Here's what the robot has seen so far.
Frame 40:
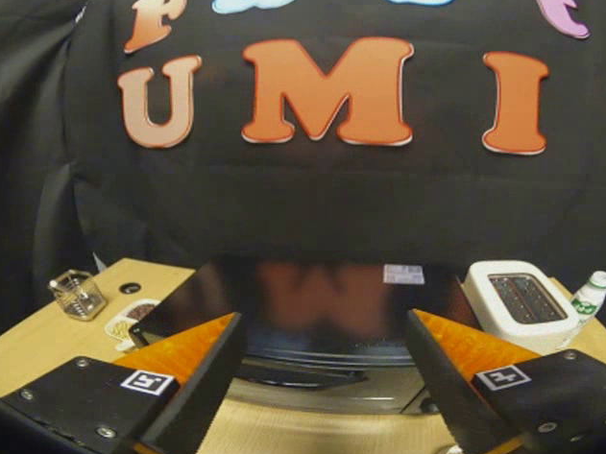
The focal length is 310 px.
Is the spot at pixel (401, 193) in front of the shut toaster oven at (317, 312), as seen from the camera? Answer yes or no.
no
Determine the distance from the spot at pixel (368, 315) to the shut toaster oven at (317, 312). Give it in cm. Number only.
5.6
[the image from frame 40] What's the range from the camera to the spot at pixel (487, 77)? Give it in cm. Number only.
43.6
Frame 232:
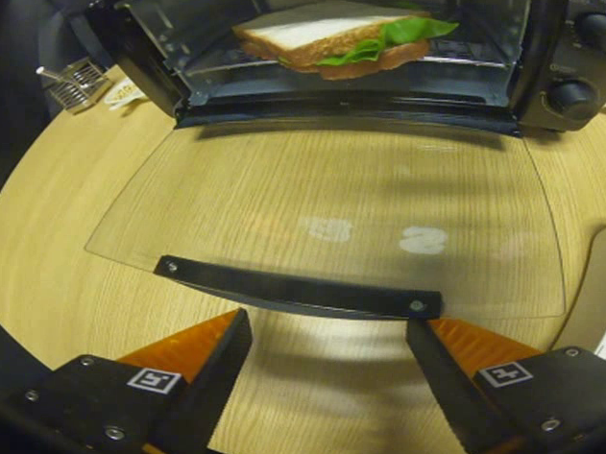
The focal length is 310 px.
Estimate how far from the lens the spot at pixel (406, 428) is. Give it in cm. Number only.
13.1
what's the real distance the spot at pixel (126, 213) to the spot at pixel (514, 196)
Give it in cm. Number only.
32.0
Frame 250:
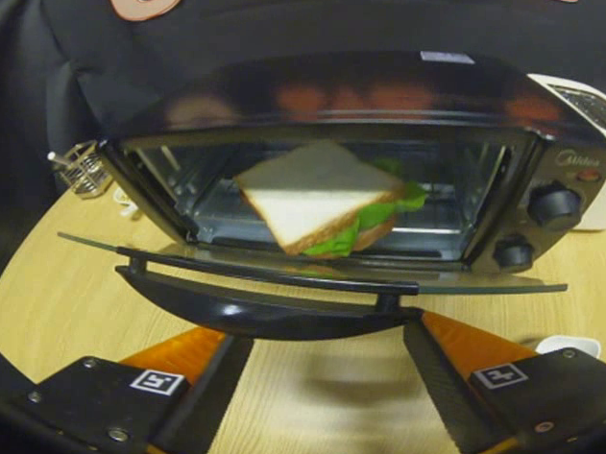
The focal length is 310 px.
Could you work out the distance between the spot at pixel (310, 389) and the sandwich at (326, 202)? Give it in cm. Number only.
18.0
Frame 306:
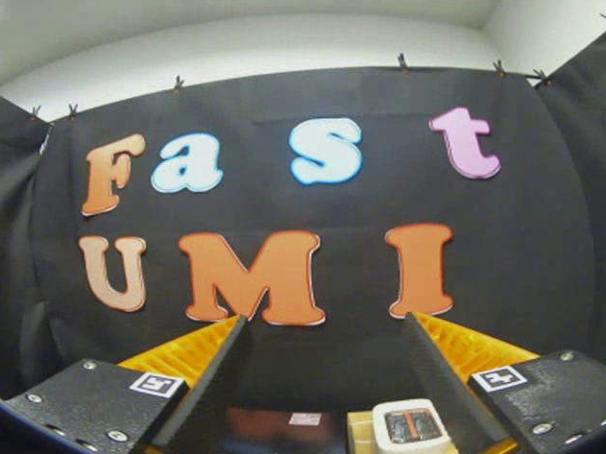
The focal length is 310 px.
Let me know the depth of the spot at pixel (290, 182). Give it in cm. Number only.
68.7
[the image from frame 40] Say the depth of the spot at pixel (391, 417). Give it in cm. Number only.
32.6
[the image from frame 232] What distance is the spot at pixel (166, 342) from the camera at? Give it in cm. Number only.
11.2
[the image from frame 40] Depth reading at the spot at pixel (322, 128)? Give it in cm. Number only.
55.4
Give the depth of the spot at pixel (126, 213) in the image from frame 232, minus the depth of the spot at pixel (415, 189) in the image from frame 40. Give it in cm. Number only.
-30.2
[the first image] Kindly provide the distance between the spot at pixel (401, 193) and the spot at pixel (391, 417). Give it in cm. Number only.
44.4
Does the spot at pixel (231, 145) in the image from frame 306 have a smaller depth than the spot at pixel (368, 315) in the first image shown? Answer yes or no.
no
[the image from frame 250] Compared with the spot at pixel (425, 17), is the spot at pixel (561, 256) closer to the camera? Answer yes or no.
yes
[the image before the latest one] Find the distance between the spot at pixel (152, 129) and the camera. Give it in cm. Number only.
21.5
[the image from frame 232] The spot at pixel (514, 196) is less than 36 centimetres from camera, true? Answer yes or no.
yes
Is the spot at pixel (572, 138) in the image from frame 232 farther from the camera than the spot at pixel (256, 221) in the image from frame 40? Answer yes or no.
no
